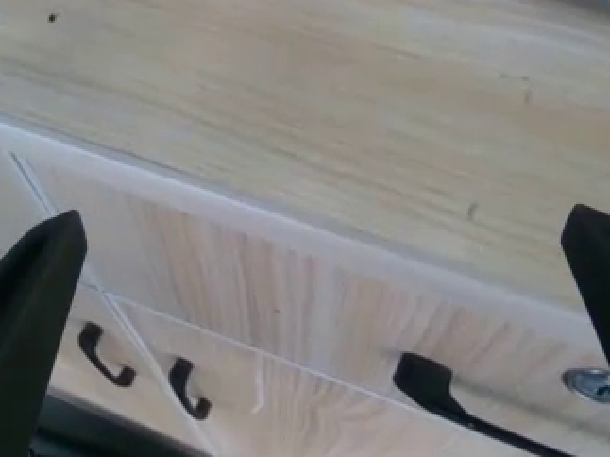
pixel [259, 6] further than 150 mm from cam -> Yes
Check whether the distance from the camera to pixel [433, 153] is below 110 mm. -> No
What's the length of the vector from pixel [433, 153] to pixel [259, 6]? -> 94 mm
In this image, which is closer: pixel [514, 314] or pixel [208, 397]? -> Pixel [514, 314]
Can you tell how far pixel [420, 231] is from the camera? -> 206 mm
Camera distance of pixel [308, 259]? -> 215 mm
